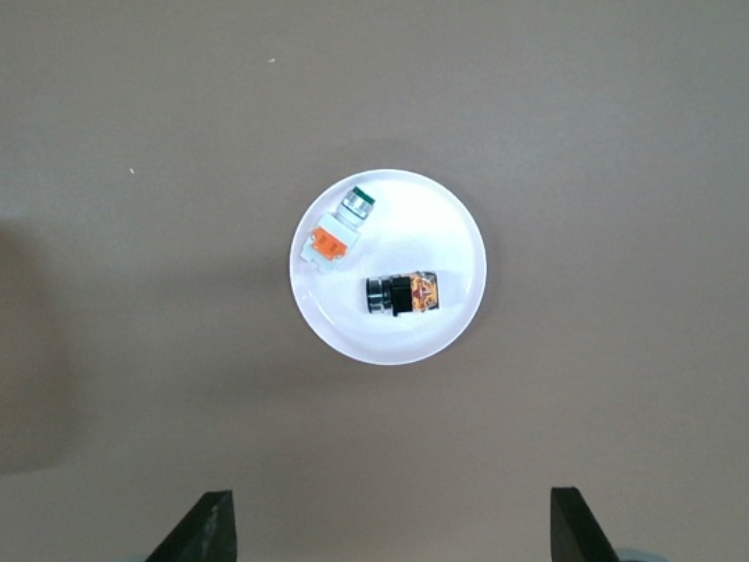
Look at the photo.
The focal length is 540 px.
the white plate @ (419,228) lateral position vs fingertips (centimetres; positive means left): -0.7
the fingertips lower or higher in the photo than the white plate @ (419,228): lower
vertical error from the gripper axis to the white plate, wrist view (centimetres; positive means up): 9.0
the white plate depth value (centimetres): 51.0
